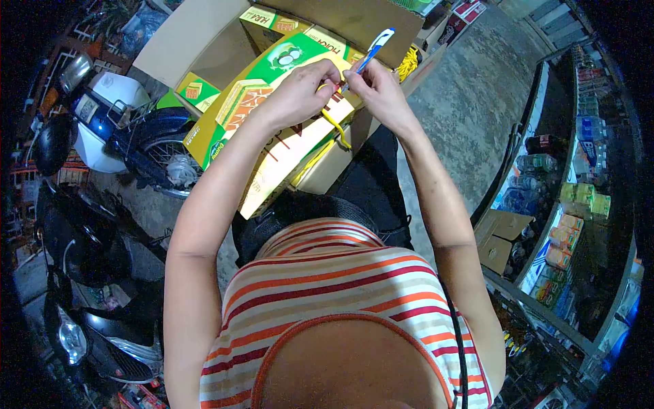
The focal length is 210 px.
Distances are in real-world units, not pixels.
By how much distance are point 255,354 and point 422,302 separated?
0.161 m

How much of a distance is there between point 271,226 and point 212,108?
0.878 ft

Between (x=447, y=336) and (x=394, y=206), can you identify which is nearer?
(x=447, y=336)

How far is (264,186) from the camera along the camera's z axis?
0.313 m

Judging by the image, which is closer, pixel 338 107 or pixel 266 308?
pixel 266 308

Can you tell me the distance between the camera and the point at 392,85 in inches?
9.26

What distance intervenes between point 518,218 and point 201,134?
43.22 inches

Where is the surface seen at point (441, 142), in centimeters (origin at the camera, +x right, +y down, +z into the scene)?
(60.1, -36.6, 97.6)

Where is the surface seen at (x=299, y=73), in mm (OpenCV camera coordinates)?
(-39, -176, 226)

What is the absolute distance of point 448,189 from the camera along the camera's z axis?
0.899ft

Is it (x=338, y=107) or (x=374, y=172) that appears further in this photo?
(x=374, y=172)

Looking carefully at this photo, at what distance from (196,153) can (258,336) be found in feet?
1.044

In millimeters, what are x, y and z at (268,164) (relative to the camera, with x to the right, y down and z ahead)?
(-94, -71, 310)

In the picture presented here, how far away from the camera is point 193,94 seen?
0.359 meters

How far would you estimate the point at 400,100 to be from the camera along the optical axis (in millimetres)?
243

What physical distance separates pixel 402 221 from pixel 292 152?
0.298 meters

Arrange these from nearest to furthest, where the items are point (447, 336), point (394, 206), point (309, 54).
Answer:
point (447, 336)
point (309, 54)
point (394, 206)

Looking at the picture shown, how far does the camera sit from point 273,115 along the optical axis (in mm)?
230

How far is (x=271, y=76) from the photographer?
293mm

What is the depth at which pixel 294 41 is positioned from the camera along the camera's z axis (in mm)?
283

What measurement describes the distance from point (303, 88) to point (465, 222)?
30.3 cm

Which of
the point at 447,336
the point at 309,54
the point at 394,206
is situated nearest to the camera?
the point at 447,336

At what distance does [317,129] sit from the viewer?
0.984ft
